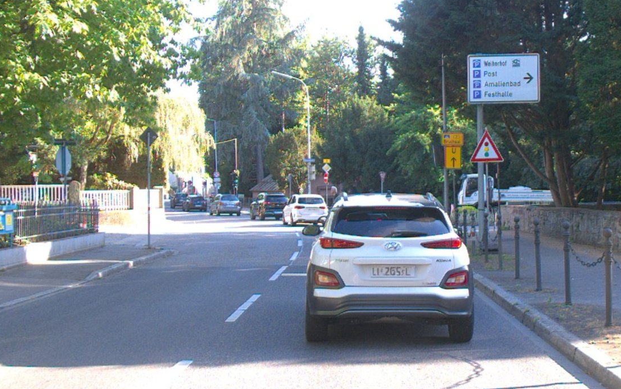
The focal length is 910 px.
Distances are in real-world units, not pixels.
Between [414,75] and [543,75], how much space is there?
8.21 meters

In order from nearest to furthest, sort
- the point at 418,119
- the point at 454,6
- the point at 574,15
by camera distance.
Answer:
the point at 574,15, the point at 454,6, the point at 418,119

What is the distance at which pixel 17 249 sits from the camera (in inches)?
800

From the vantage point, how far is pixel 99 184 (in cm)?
4748

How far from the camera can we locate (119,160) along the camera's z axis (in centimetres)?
4979

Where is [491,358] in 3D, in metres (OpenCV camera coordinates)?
(1.76, 1.52, 8.79)

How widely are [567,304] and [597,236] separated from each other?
11.5 meters

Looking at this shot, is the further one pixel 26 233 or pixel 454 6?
pixel 454 6

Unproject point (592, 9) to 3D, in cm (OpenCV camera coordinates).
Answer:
(723, -453, 2301)

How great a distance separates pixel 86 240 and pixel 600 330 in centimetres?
1822

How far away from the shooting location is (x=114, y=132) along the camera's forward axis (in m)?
48.2

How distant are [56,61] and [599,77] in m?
13.6

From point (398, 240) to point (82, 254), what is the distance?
17.0 meters

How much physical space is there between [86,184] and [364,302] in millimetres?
37556

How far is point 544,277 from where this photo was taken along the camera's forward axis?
15.8 metres

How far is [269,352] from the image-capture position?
9135 millimetres

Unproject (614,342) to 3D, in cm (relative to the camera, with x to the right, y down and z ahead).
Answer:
(298, 139, 877)

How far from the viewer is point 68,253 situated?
78.4 ft

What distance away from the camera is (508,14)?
27853 millimetres

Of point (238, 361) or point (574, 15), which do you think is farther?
point (574, 15)

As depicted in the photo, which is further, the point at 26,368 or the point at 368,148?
the point at 368,148

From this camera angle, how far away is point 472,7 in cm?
2737

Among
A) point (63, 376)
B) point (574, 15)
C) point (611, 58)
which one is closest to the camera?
point (63, 376)
